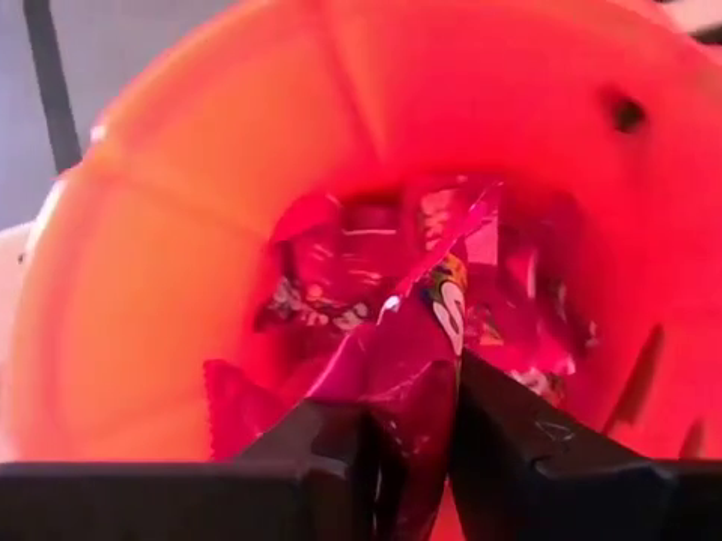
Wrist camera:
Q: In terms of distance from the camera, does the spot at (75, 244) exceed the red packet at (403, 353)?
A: yes
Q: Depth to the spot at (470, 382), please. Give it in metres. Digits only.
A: 0.083
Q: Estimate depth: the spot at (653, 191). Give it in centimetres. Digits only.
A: 12.8
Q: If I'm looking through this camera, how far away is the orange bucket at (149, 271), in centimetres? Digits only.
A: 13.0
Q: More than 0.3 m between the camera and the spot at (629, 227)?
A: no
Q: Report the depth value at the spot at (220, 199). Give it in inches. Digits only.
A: 5.5
